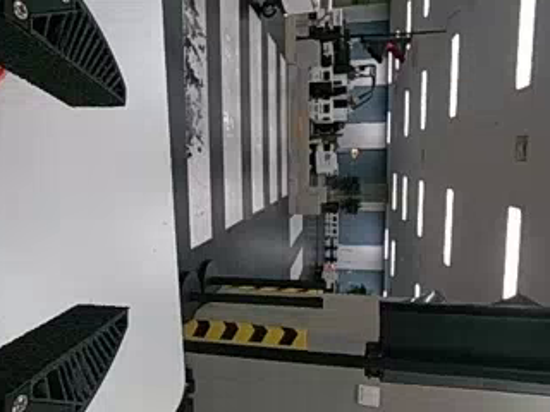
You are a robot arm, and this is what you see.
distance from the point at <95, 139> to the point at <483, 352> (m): 1.55
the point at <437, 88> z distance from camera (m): 6.92
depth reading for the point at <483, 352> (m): 1.42
